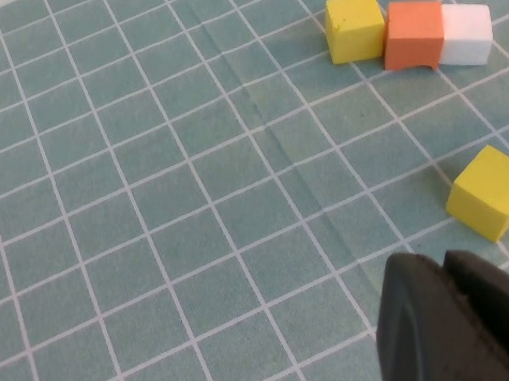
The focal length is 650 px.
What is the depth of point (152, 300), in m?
0.429
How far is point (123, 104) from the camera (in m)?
0.536
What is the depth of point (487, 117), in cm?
46.3
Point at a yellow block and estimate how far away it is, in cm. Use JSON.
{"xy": [487, 200], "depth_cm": 38.5}
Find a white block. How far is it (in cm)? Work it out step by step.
Position in the image: (467, 26)
Endpoints: (466, 4), (466, 64)
Apparent size = 64 − 4 = 60 px
Physical size ≈ 4.4 cm
Depth = focal length × physical size ÷ apparent size = 650 × 4.4 ÷ 60 = 47.7 cm
